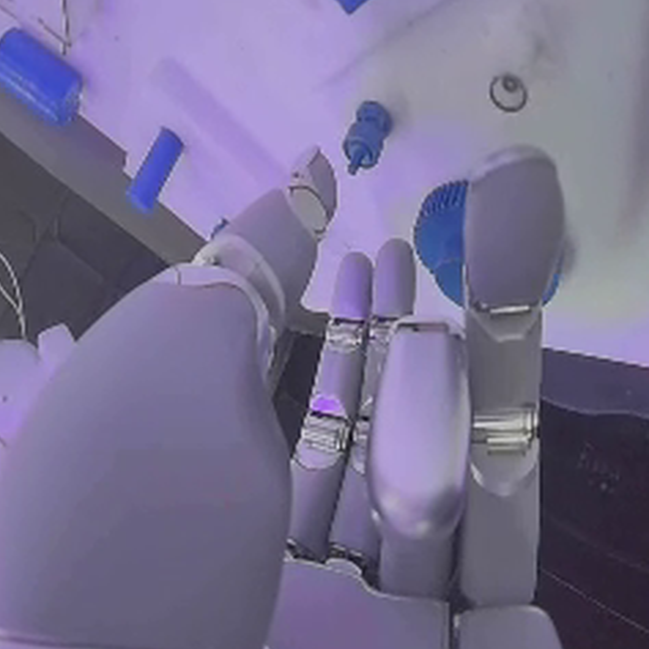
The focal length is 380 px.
Of the small blue peg @ column 368, row 132 and pixel column 560, row 373, which lies nearer to the camera? the small blue peg @ column 368, row 132
Distance of pixel column 113, row 154 from the lens? Say it as you would aloud. thirty-three centimetres
Pixel column 42, row 217 vs pixel column 171, row 193: is the first one nearer the camera? no
